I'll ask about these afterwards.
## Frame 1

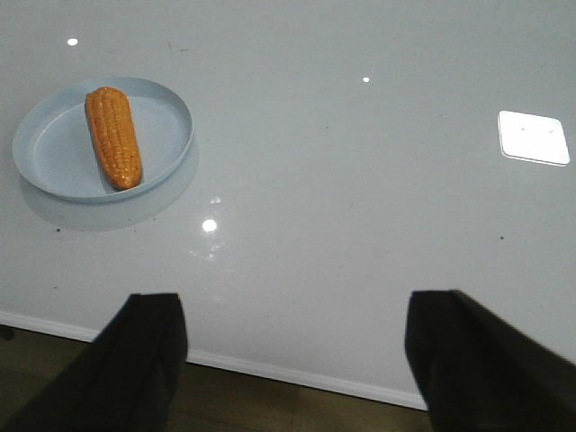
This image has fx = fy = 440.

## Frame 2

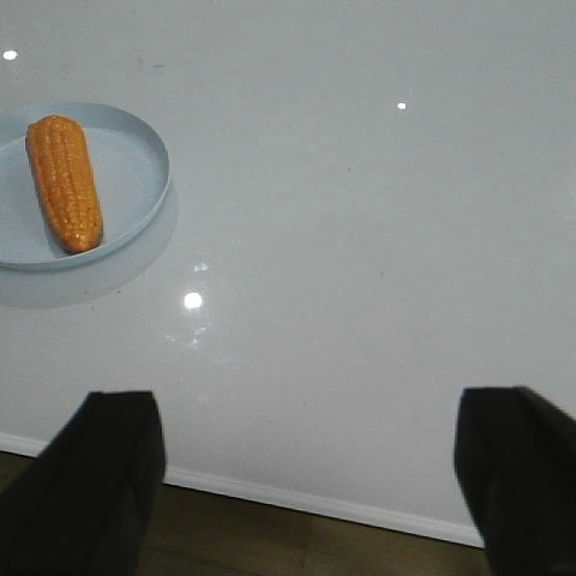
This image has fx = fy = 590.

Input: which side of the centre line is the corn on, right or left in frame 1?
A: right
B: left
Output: B: left
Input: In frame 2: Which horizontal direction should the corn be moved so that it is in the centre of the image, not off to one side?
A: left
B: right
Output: B: right
